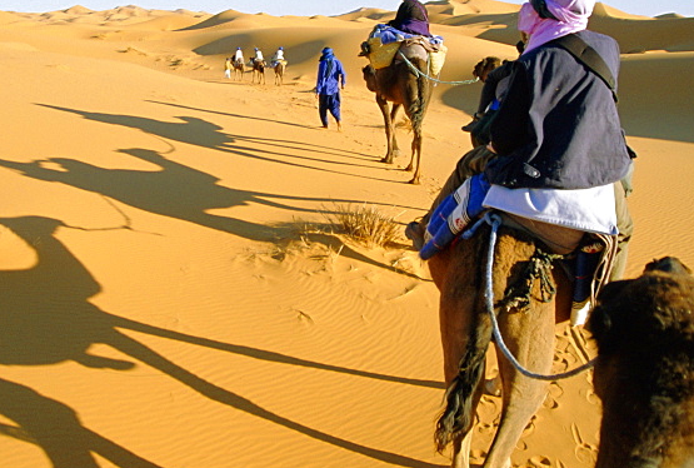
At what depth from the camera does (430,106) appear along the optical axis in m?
25.9

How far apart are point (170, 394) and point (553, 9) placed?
11.8 feet

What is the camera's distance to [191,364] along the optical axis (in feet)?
16.4

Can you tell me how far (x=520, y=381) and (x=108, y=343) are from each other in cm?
350

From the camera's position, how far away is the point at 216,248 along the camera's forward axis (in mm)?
7023

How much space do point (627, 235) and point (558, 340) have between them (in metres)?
2.85

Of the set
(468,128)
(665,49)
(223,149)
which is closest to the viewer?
(468,128)

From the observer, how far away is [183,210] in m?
7.98

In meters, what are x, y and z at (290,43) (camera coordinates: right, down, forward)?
(-4.47, -14.50, 46.63)

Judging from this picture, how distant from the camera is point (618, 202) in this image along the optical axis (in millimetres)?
3293

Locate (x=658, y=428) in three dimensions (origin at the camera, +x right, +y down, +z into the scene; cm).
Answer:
(71, 45, 156)

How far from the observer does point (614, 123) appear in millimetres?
3069

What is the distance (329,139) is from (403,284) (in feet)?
25.4

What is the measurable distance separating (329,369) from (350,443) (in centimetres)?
90

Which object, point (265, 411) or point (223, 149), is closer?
point (265, 411)

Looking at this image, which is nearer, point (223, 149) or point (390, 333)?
point (390, 333)

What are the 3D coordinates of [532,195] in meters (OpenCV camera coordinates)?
(0.81, -0.17, 2.92)

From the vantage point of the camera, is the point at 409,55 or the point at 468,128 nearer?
the point at 468,128

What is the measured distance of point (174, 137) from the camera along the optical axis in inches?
468

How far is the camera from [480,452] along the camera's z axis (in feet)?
14.3

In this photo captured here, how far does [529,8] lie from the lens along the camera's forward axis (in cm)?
331

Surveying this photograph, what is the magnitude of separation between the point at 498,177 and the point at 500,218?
195 millimetres

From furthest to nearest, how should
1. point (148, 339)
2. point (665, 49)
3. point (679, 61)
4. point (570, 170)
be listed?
point (665, 49) > point (679, 61) > point (148, 339) > point (570, 170)
